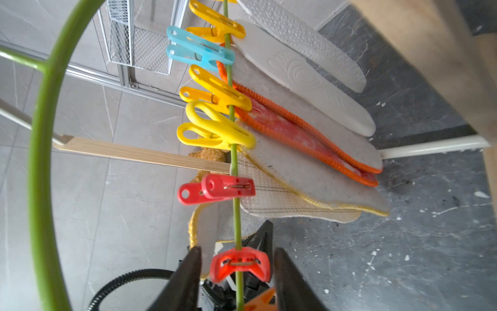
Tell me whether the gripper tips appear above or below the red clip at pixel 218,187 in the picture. In the picture, the gripper tips are below the red clip at pixel 218,187.
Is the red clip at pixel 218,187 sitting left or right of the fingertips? The red clip at pixel 218,187? left.
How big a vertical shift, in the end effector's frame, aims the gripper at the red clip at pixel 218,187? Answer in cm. Estimate: 2.8 cm up.
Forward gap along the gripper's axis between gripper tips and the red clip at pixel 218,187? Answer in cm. Approx. 1.9 cm.
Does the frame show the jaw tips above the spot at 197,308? Yes.
